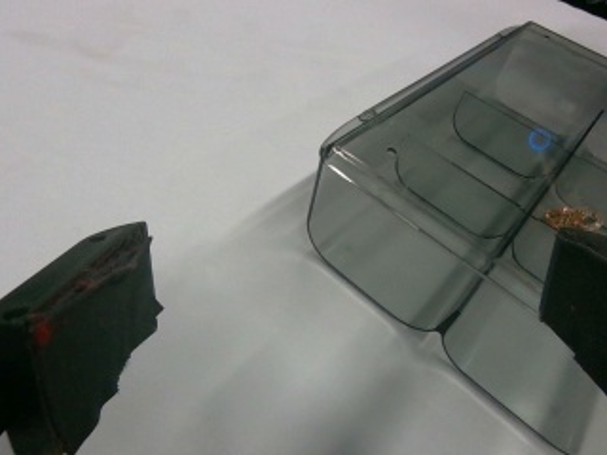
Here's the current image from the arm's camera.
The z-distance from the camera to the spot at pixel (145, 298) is 82 mm.
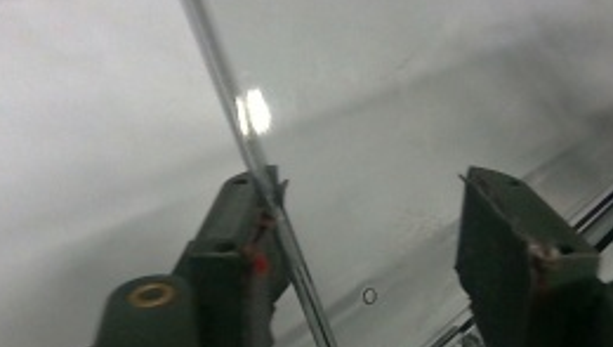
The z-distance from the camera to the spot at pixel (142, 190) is 145 mm.
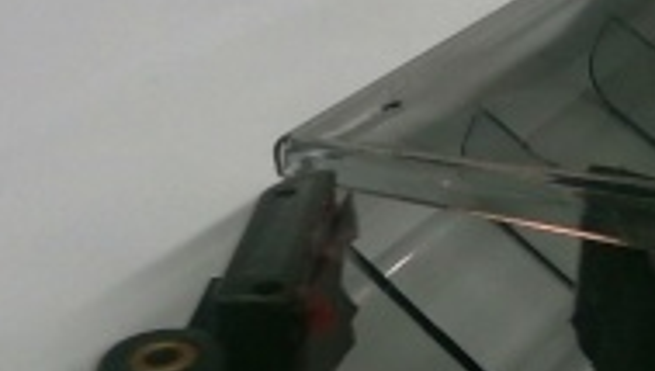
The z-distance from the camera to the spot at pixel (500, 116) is 204 mm.
